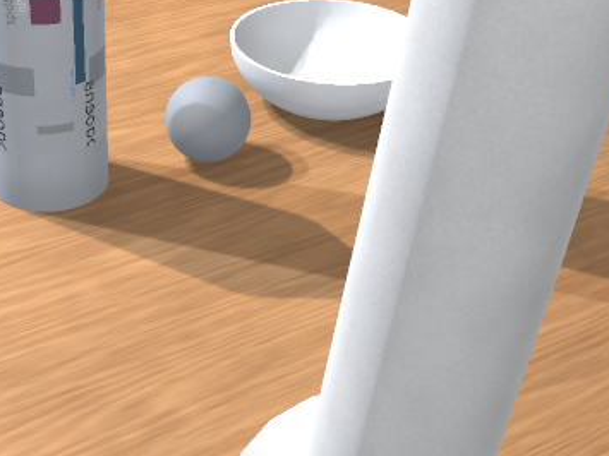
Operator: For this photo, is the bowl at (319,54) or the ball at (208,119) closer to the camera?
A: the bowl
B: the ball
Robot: B
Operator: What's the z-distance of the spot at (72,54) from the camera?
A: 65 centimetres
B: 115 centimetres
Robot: A
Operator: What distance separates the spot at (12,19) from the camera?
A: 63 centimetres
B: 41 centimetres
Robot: A
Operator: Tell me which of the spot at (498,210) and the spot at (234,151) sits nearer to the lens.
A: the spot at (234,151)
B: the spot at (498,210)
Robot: B
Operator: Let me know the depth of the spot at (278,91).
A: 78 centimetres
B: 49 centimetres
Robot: A
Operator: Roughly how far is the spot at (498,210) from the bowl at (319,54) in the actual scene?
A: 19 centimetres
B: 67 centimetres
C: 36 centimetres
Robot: B
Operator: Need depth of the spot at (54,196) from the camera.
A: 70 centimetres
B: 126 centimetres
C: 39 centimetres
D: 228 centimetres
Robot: A
